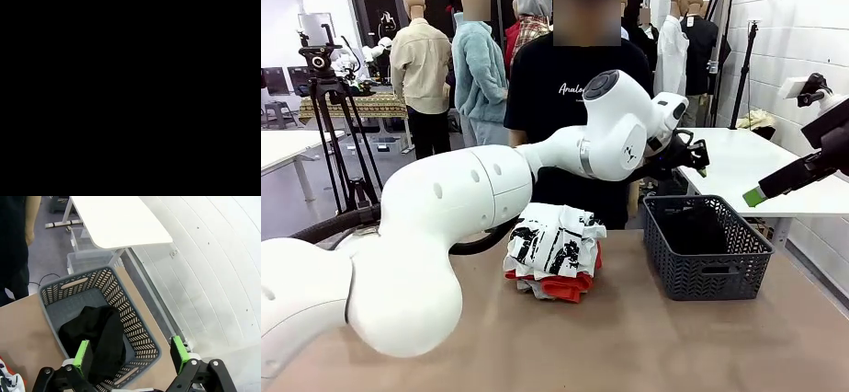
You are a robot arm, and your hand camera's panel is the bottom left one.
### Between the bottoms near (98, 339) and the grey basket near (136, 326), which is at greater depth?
I think the grey basket.

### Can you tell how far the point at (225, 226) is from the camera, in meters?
Estimated at 1.002 meters.

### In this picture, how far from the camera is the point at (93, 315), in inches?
The point at (93, 315) sits about 12.7 inches away.

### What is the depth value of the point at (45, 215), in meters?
Around 1.527 meters.

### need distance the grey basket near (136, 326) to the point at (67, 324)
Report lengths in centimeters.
roughly 20.3 centimeters

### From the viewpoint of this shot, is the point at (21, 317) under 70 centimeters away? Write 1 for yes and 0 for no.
1

